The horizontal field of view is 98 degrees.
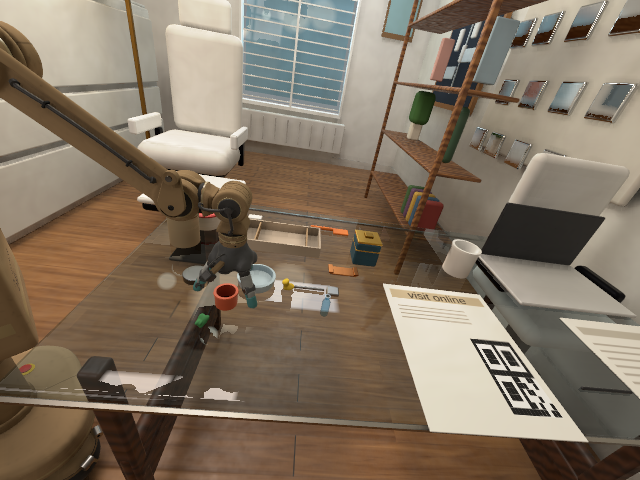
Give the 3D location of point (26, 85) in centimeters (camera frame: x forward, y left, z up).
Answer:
(42.5, 44.8, 23.6)

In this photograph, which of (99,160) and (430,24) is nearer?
(99,160)

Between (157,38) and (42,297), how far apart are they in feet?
13.256

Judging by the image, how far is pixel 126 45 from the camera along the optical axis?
8.864 feet

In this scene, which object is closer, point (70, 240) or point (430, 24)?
point (70, 240)

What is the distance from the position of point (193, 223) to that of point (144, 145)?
182.3cm

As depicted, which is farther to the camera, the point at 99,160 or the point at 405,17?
the point at 405,17

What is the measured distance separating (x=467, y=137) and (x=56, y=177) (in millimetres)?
3548

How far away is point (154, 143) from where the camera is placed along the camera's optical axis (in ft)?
7.383

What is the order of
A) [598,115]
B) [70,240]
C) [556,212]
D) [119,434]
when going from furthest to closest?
[70,240]
[598,115]
[556,212]
[119,434]

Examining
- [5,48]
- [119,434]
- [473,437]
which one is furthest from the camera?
[473,437]

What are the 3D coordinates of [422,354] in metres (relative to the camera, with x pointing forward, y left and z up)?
(0.690, -0.254, -0.284)

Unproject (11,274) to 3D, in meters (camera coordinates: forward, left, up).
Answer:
(0.681, 0.755, -0.084)

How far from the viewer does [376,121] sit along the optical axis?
14.936ft

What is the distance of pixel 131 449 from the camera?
2.388 feet

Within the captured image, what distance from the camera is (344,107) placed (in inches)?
174.77

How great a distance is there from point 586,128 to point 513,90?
764 millimetres

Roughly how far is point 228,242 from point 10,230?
2211 millimetres

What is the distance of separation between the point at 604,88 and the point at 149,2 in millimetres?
5030

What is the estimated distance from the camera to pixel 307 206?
10.494ft

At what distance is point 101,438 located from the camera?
3.494ft

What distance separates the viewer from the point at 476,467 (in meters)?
1.182

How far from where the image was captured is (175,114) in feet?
8.817
